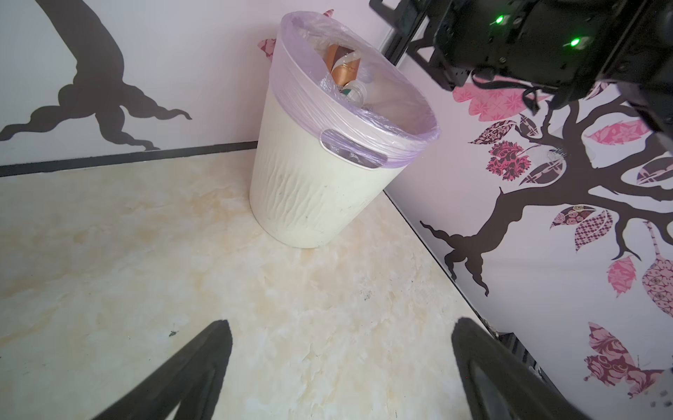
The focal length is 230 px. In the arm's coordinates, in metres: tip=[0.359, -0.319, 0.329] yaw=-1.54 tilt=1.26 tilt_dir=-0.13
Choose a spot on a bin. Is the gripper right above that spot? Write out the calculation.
Bin: at (309, 196)
Going straight down, the gripper lands at: (231, 407)
Offset right in the picture ≈ 0.026 m
Offset up in the picture ≈ 0.217 m
Picture right, in the arm's axes = (cos(yaw), sin(yaw)) = (cos(-1.54), sin(-1.54)) = (0.031, -1.000)
Picture up, in the arm's axes = (-sin(yaw), cos(yaw)) = (1.000, 0.031)
Move = offset right * picture right + offset up * picture up = 0.026 * (0.031, -1.000) + 0.217 * (1.000, 0.031) = (0.218, -0.019) m
New position = tip + move = (0.359, -0.319) + (0.218, -0.019) = (0.577, -0.338) m
Distance to move = sqrt(0.218^2 + (-0.019)^2) = 0.219 m
Lined up (within 0.02 m)? 0.219 >= 0.02, so no
